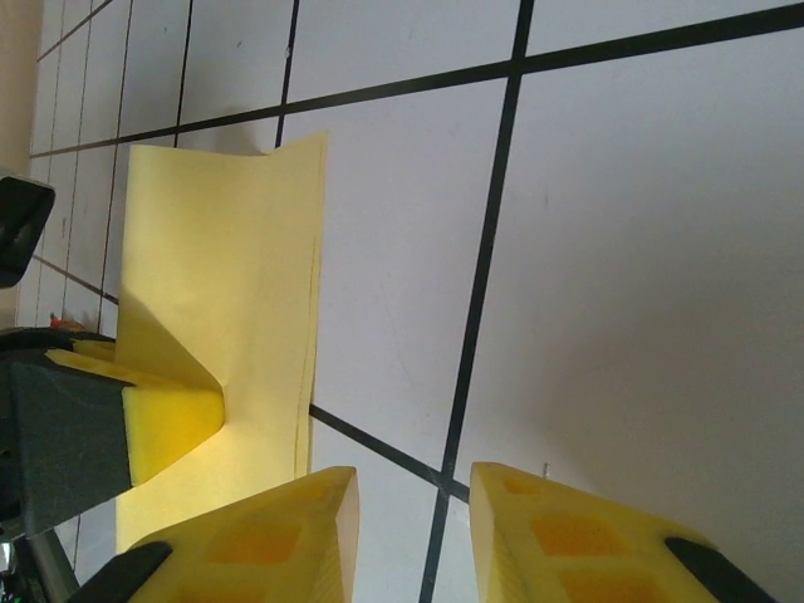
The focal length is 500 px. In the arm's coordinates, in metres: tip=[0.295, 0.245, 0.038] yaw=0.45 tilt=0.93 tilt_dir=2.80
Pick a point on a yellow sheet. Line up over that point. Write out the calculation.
Yellow sheet: pixel (221, 248)
Where the gripper would land: (495, 469)
Error right in the picture ≈ -0.113 m
Error up in the picture ≈ 0.072 m
Picture right, in the arm's axes = (cos(yaw), sin(yaw)) = (cos(0.45), sin(0.45)) = (0.900, 0.435)
Picture up, in the arm's axes = (-sin(yaw), cos(yaw)) = (-0.435, 0.900)
Move = error right × picture right + error up × picture up = -0.113 × (0.900, 0.435) + 0.072 × (-0.435, 0.900) = (-0.133, 0.016) m
New position = tip + move = (0.295, 0.245) + (-0.133, 0.016) = (0.162, 0.261) m
Length of the move = √((-0.133)² + 0.016²) = 0.134 m
Lined up to begin with (within 0.02 m)? 0.134 ≥ 0.02, so no
